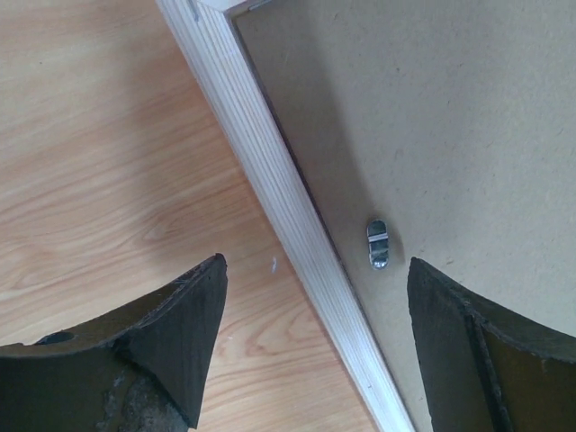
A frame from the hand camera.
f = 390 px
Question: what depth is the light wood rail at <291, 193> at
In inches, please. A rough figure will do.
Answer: about 6 inches

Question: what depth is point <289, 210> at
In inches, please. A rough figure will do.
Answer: about 6 inches

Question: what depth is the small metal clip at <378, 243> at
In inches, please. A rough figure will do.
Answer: about 6 inches

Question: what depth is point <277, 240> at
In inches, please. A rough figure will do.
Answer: about 6 inches

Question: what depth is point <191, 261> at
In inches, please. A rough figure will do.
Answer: about 6 inches

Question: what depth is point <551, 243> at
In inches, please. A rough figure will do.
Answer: about 6 inches

